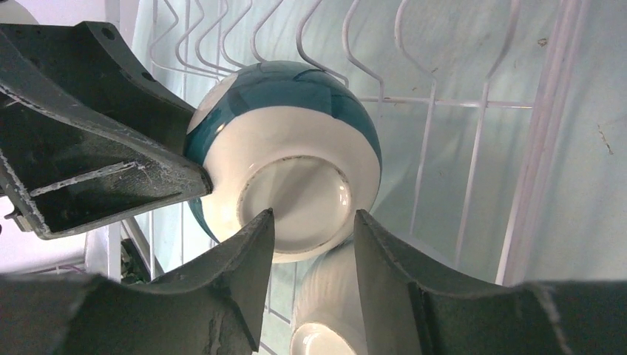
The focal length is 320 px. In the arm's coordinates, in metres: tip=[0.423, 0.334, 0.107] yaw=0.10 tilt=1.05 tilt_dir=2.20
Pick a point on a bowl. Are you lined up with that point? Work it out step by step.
Bowl: pixel (282, 143)
Where the gripper would land, going straight down: (319, 212)
Gap right in the image ≈ -0.008 m
Gap up in the image ≈ 0.032 m
Image right, in the arm's axes = (cos(yaw), sin(yaw)) = (cos(0.10), sin(0.10)) = (0.995, 0.100)
Image up, in the arm's axes = (-sin(yaw), cos(yaw)) = (-0.100, 0.995)
Move = gap right × image right + gap up × image up = -0.008 × (0.995, 0.100) + 0.032 × (-0.100, 0.995) = (-0.011, 0.031) m
New position = tip + move = (0.423, 0.334) + (-0.011, 0.031) = (0.412, 0.365) m
Distance to move = √((-0.011)² + 0.031²) = 0.033 m
Lined up (within 0.02 m)? 0.033 ≥ 0.02, so no
